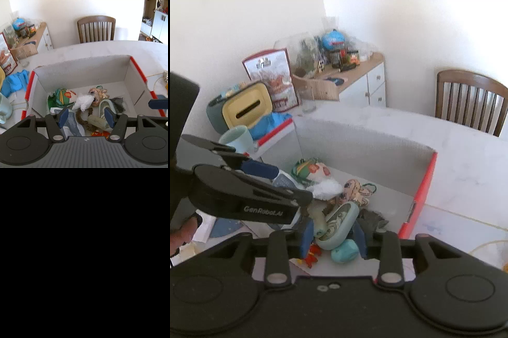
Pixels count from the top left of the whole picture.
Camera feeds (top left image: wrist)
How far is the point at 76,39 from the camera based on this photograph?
3.659 ft

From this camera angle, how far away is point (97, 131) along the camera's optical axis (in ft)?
0.710

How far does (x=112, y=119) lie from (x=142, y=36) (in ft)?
9.986

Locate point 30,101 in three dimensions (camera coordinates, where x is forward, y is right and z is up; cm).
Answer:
(19.4, -12.1, -4.0)

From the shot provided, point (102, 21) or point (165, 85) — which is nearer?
point (165, 85)

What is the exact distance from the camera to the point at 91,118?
0.223 m

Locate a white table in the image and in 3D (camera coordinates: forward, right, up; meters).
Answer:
(145, 51), at (0.439, 0.345, 0.182)

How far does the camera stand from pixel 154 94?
0.165m

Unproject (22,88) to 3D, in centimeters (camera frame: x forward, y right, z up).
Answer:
(34.3, -25.5, -1.7)

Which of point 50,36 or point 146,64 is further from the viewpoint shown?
point 50,36

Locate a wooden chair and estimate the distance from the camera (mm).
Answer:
(96, 29), 1001 mm

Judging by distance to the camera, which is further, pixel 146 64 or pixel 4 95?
pixel 146 64

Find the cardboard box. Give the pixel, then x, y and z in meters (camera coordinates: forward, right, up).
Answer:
(82, 67), at (0.260, -0.004, 0.045)

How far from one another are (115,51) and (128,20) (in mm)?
1002

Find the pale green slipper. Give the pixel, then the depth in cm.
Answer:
(105, 104), 23.7 cm

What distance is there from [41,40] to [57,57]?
0.339 meters

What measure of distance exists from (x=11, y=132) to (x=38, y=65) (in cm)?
42.4

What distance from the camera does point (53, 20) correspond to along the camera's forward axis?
862 mm

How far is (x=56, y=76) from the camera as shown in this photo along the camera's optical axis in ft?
0.883

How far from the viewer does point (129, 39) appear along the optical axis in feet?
4.093

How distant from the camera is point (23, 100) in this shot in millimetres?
306
